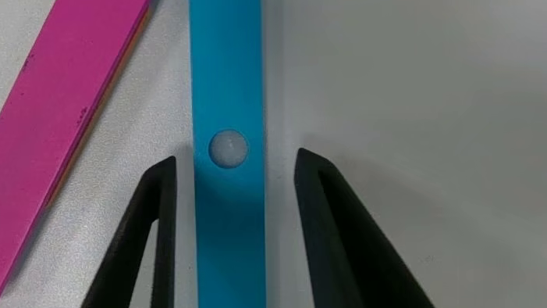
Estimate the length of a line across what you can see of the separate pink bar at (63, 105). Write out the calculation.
Physical size ≈ 2.0 cm
Edges: (15, 81), (91, 119)
Size in the image = √((91 − 15)² + (119 − 81)²) = 85 px
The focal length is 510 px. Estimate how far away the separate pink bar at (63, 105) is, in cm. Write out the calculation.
Depth = focal length × physical size ÷ size in the image = 510 × 2.0 ÷ 85 = 12.0 cm
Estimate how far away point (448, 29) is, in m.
0.135
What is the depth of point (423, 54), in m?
0.135
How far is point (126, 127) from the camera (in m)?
0.136
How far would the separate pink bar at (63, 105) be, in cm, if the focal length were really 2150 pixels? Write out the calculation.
Depth = focal length × physical size ÷ size in the image = 2150 × 2.0 ÷ 85 = 50.6 cm
